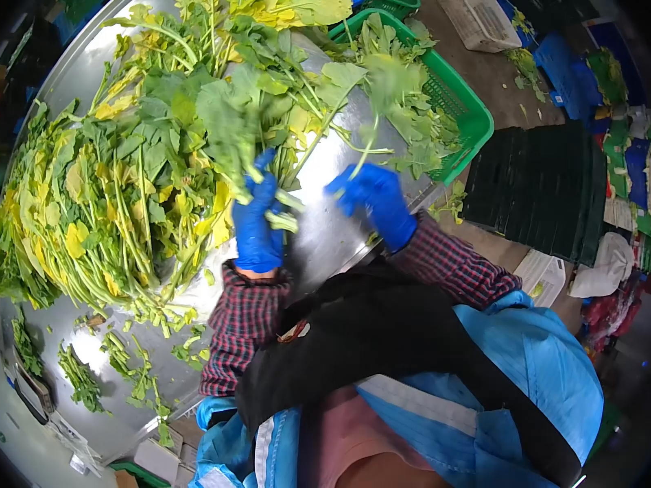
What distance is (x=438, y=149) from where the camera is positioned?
76.9 cm

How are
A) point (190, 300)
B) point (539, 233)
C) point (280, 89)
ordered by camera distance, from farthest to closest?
1. point (539, 233)
2. point (190, 300)
3. point (280, 89)

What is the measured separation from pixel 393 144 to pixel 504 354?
1.460 ft

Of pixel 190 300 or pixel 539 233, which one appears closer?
pixel 190 300

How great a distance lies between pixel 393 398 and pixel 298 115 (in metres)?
0.464

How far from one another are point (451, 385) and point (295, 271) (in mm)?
407

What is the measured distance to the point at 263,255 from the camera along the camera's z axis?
0.293m

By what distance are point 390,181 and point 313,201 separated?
213 mm

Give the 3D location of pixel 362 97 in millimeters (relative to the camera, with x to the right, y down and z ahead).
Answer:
(79, -310, 461)

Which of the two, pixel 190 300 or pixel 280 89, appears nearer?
pixel 280 89

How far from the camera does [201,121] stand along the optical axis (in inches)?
13.85

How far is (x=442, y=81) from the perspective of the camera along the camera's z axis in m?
0.673

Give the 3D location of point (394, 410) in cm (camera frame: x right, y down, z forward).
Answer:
(4.5, 10.8, 13.2)

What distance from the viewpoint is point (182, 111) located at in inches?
12.98

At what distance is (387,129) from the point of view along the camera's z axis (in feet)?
1.556

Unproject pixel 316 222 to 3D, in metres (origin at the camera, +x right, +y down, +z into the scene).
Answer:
(-0.018, -0.042, 0.491)

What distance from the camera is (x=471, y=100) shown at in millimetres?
630

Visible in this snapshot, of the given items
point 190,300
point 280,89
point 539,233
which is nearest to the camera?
point 280,89

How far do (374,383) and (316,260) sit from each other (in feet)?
1.218

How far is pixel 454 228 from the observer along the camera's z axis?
1402mm

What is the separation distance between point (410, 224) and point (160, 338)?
24.13 inches

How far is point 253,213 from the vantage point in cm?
29.4
